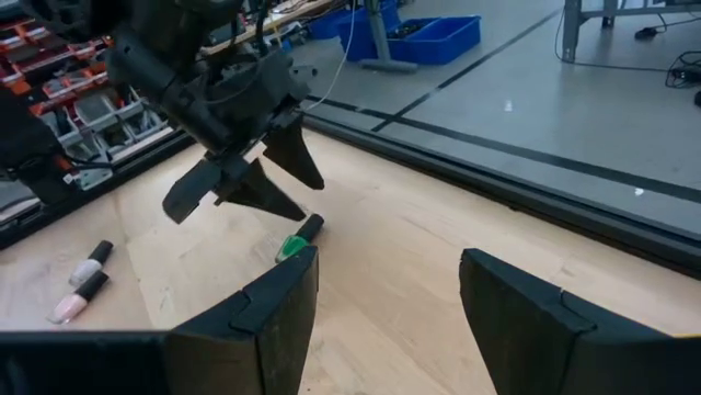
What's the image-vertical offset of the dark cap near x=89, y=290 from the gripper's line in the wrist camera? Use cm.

17.0 down

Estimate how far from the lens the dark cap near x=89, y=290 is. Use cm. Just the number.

38.1

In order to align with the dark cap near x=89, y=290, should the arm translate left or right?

left

